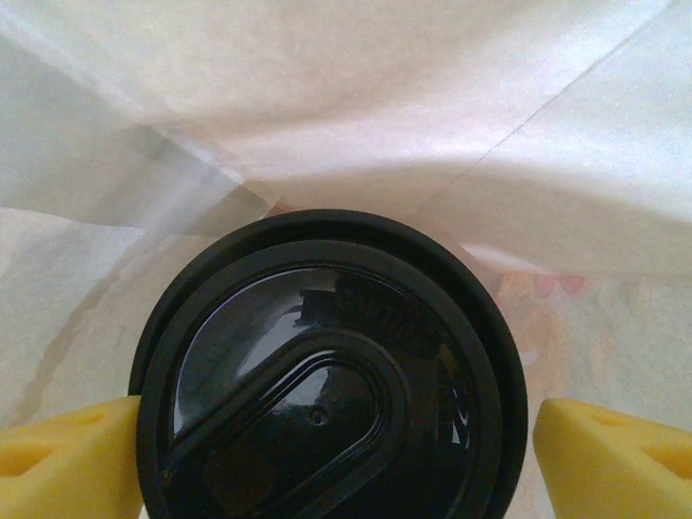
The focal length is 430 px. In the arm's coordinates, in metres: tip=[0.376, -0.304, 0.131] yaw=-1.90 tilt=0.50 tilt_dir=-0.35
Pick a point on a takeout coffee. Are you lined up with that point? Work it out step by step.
Takeout coffee: at (325, 378)
Spot straight below the gripper: (346, 417)
Error right in the image ≈ -0.004 m
Error up in the image ≈ 0.010 m
Image right, in the arm's axes = (cos(yaw), sin(yaw)) = (cos(-1.90), sin(-1.90)) = (-0.323, -0.946)
Image up, in the arm's axes = (-sin(yaw), cos(yaw)) = (0.946, -0.323)
Move = error right * image right + error up * image up = -0.004 * (-0.323, -0.946) + 0.010 * (0.946, -0.323) = (0.011, 0.001) m
Goal = tip + move = (0.376, -0.304) + (0.011, 0.001) = (0.387, -0.303) m
Distance to move = sqrt(0.011^2 + 0.001^2) = 0.011 m
Lined up (within 0.02 m)? 0.011 < 0.02, so yes
